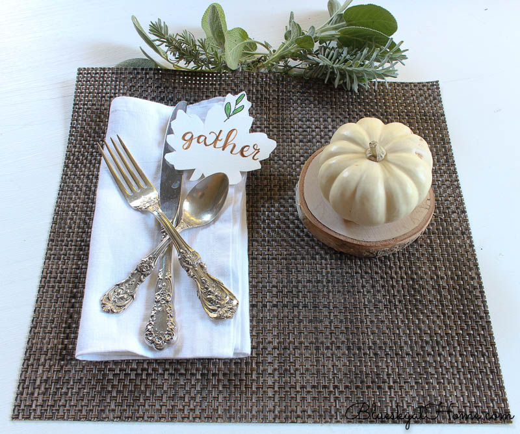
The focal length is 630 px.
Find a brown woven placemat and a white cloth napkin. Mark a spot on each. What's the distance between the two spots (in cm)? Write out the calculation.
Brown woven placemat: at (289, 279), depth ≈ 53.3 cm
White cloth napkin: at (142, 237), depth ≈ 52.3 cm
Difference in the image plane ≈ 12.7 cm
Depth difference = 53.3 − 52.3 = 1.0 cm
Total distance = √(difference in the image plane² + depth difference²) = √(12.7² + 1.0²) = 12.7 cm
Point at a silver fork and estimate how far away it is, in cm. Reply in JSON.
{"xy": [186, 254], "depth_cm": 50.8}
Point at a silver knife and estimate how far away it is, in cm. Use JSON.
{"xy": [164, 284], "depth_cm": 50.2}
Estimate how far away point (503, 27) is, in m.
0.698
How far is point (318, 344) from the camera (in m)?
0.510
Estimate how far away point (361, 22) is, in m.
0.603
